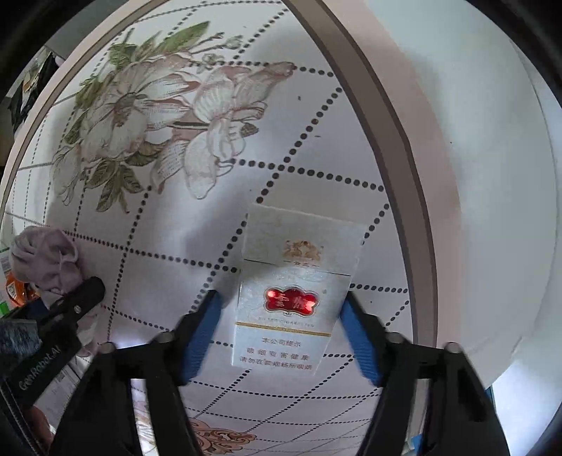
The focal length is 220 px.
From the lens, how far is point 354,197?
0.303 feet

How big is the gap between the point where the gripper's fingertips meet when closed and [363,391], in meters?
0.107

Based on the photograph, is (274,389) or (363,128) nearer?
(363,128)

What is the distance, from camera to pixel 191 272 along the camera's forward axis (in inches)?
4.04

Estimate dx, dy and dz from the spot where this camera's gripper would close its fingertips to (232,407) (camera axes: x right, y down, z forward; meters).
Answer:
(-0.040, 0.103, 0.007)

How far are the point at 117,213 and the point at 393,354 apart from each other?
146 millimetres

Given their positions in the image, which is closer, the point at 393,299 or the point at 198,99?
the point at 198,99

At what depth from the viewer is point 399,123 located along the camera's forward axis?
82 millimetres

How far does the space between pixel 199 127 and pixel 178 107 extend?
1.8 centimetres

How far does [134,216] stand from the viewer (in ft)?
0.313

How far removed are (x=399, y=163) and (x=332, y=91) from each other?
0.047 m

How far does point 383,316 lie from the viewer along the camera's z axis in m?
0.110

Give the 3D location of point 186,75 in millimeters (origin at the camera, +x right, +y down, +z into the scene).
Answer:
(-45, -80, 77)

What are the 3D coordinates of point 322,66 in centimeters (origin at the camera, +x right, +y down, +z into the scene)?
(2.0, -8.0, 7.6)

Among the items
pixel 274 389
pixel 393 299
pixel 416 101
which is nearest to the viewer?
pixel 416 101

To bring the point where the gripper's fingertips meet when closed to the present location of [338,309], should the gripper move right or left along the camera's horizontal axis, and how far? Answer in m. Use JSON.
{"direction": "right", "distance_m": 0.030}

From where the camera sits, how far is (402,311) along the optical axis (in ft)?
0.357

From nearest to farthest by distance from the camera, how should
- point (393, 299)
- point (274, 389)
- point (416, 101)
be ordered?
point (416, 101), point (393, 299), point (274, 389)

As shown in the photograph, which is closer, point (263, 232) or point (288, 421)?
point (263, 232)

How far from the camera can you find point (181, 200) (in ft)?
0.306

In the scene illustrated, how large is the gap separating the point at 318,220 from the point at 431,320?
4.27 inches

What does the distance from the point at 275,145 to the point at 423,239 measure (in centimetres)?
8.9

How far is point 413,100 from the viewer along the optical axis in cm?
7.8

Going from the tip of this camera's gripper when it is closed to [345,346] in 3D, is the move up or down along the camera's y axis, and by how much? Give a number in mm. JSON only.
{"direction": "down", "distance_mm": 30}

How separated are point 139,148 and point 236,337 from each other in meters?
0.114

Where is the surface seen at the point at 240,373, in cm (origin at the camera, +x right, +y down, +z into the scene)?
(-2.6, 9.0, 12.2)

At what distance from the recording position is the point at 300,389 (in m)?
0.127
